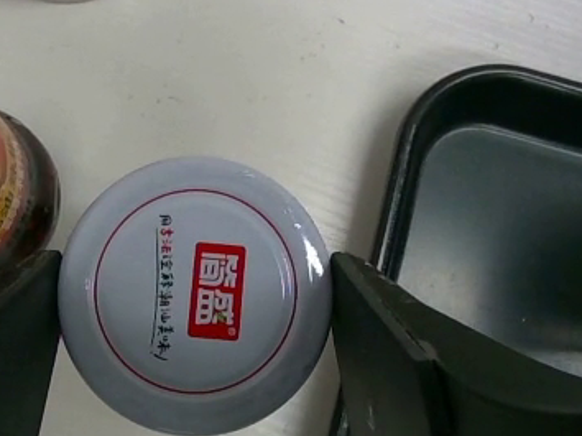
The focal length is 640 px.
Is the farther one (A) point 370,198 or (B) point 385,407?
(A) point 370,198

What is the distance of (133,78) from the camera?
241 mm

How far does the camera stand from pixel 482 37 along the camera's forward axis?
26.3 centimetres

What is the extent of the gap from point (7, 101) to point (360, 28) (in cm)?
14.1

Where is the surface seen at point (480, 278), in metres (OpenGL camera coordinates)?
(0.070, -0.022, -0.248)

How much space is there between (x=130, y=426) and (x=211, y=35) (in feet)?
0.49

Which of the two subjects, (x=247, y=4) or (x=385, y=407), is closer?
(x=385, y=407)

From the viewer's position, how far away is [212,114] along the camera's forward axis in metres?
0.24

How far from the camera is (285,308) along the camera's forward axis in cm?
13.6

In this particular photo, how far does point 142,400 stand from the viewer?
0.13 meters

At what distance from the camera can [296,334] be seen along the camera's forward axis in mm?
136

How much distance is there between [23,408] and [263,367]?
0.158 ft

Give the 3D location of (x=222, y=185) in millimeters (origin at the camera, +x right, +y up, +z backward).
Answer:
(-15, 7, -138)

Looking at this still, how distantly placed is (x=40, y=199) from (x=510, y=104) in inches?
6.81

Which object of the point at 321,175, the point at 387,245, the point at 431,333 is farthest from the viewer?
the point at 321,175

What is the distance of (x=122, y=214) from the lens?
0.13 m

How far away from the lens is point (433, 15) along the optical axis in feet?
0.86
